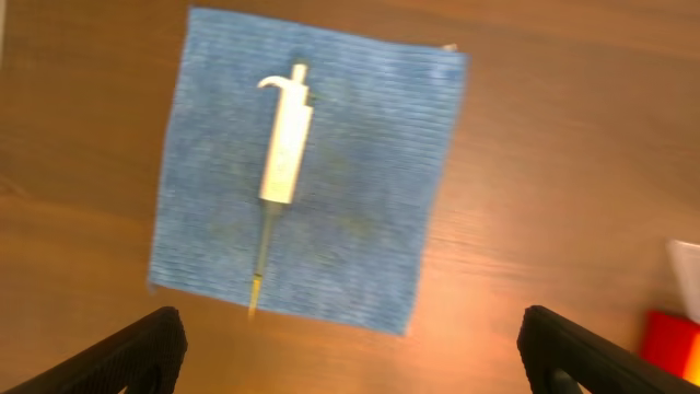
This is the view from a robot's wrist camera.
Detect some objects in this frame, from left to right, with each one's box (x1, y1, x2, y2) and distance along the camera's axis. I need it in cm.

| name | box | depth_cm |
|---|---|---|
| blue cloth | [149, 8, 467, 334] | 37.8 |
| white plastic object | [258, 63, 313, 204] | 35.0 |
| red and yellow object | [641, 311, 700, 385] | 34.6 |

